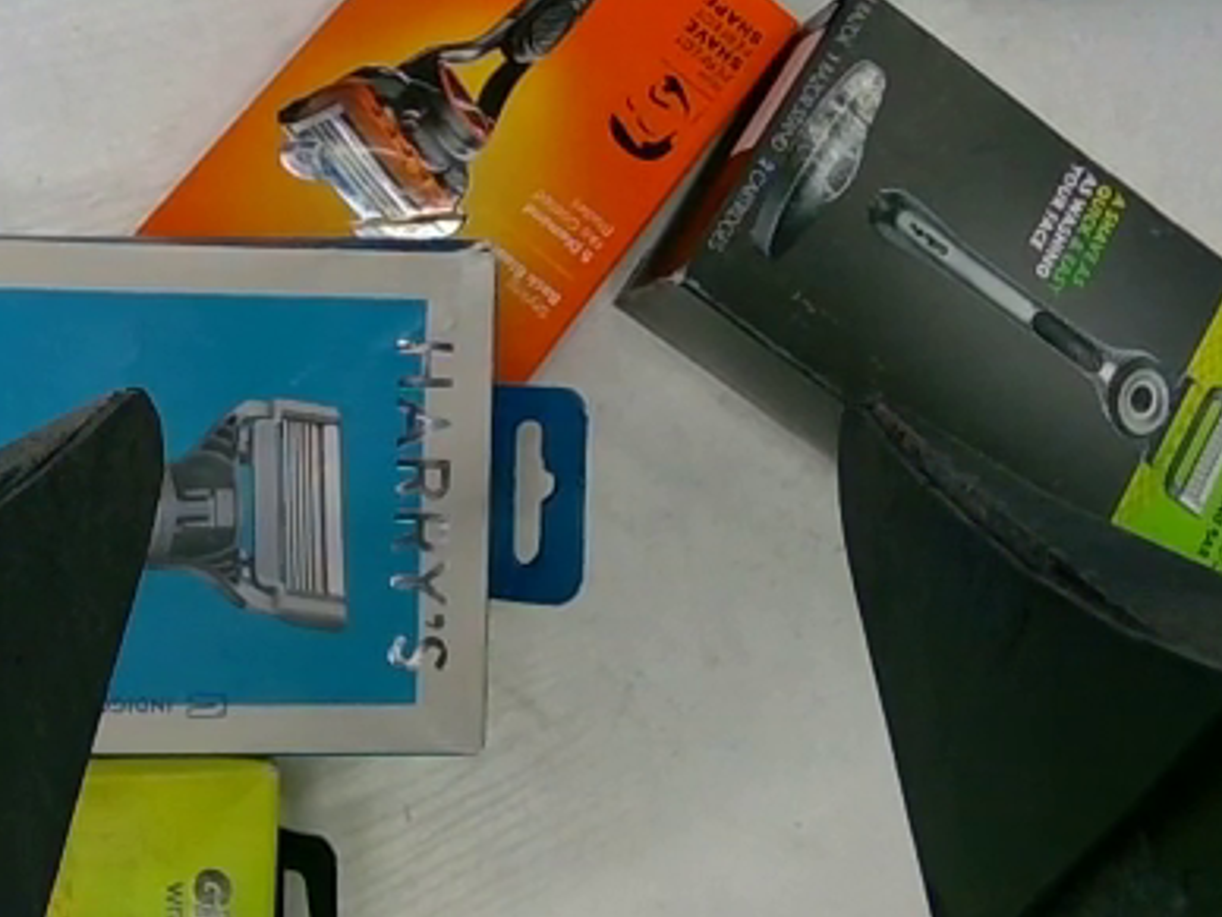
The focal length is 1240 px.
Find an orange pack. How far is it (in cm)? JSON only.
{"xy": [511, 89], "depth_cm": 32.8}
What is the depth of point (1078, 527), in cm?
10.1
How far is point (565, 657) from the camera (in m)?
0.34
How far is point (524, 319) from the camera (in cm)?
32.0
